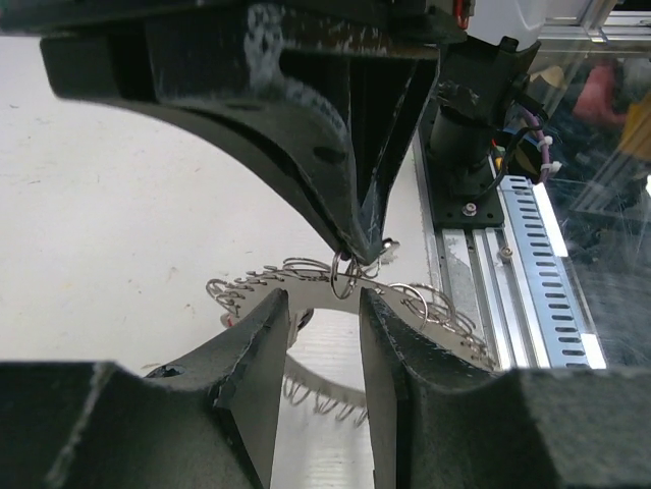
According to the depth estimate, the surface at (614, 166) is 0.443 m from the camera.
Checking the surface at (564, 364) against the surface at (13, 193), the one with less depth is the surface at (564, 364).
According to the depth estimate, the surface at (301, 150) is 0.093 m from the camera.
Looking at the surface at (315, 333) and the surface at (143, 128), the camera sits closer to the surface at (315, 333).
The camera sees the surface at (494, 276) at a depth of 0.367 m.
